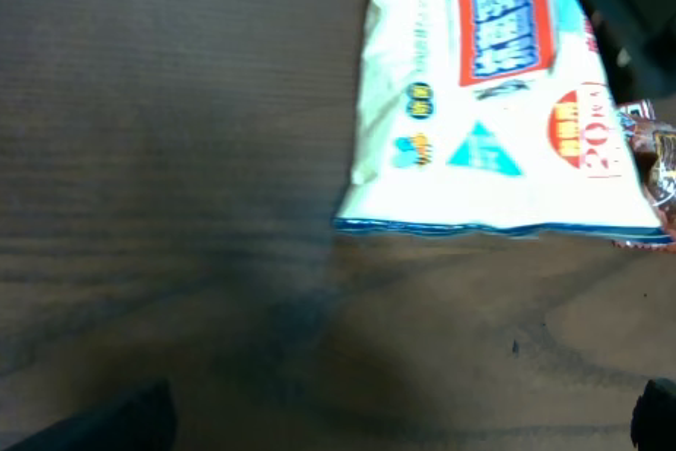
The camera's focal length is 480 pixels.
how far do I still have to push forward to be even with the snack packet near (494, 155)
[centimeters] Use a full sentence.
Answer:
In the pointing direction, the distance still to close between the jaws and the snack packet near (494, 155) is 11.2 cm.
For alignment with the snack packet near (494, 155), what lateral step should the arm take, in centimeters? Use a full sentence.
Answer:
Measured left/right from the fingertips, the snack packet near (494, 155) sits 3.7 cm to the right.
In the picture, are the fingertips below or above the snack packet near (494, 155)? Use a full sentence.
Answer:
In the picture, the fingertips are below the snack packet near (494, 155).
